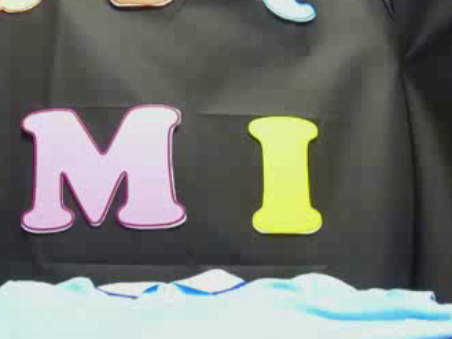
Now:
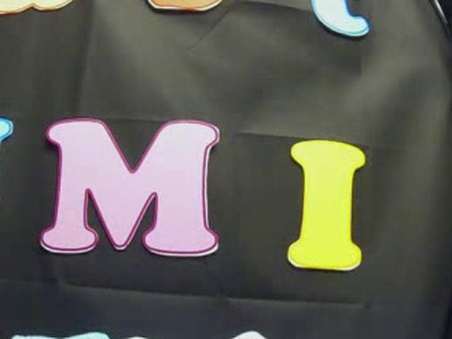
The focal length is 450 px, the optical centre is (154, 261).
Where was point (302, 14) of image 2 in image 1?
[253, 4]
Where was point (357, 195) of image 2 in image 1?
[313, 164]
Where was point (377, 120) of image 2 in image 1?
[327, 95]
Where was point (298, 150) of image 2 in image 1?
[255, 126]
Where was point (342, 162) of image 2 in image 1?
[297, 135]
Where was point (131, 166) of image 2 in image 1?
[101, 150]
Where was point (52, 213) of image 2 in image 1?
[31, 197]
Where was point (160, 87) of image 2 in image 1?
[124, 76]
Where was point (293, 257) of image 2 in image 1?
[258, 224]
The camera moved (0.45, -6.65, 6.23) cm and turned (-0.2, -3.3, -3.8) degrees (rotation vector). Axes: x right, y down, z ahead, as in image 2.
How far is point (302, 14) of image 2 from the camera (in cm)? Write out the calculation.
Match in image 1: (253, 4)
Lens distortion: too large to triangulate
Depth by eye: about 86.5 cm
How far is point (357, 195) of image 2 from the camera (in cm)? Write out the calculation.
Match in image 1: (313, 164)
Lens distortion: too large to triangulate
Depth by eye: about 85.2 cm
